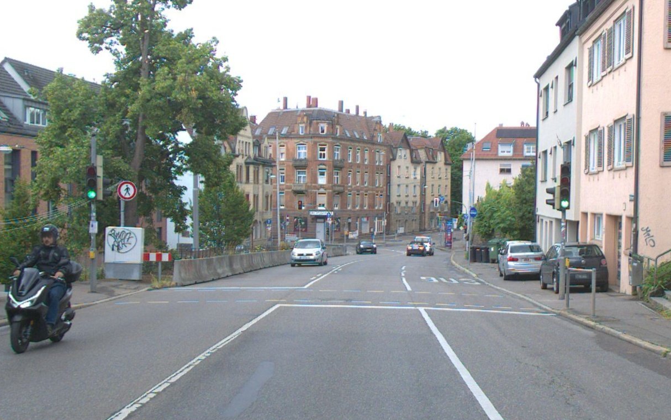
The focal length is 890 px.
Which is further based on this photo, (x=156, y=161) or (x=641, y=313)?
(x=156, y=161)

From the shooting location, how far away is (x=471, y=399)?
28.6 feet

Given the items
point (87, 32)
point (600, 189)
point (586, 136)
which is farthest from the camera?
point (87, 32)

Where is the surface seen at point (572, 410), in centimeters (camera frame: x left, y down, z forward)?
(-224, 181, 825)

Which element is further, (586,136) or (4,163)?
(4,163)

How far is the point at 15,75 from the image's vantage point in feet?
225

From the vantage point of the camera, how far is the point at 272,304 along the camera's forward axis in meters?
21.2

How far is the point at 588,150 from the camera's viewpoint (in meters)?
30.9

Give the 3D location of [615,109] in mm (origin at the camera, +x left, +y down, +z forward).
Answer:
(-8589, -2957, 26932)

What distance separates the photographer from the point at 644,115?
23197 mm

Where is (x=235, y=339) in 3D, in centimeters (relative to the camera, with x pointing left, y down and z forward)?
(155, 192, 1403)

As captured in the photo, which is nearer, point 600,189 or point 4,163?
point 600,189

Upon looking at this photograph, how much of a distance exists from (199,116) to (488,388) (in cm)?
2939

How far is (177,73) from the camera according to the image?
3757cm

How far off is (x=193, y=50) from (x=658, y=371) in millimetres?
28187

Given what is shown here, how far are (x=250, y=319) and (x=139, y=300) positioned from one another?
7200mm

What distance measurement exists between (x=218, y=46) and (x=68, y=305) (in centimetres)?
2417

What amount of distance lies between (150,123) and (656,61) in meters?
19.9

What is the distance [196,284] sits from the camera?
30574 millimetres

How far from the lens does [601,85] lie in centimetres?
2907

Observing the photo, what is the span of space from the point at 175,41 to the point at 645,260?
73.9 ft

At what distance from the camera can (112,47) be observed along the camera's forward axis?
127 ft

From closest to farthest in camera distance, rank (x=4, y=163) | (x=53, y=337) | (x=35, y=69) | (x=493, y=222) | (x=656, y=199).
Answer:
(x=53, y=337) < (x=656, y=199) < (x=493, y=222) < (x=4, y=163) < (x=35, y=69)
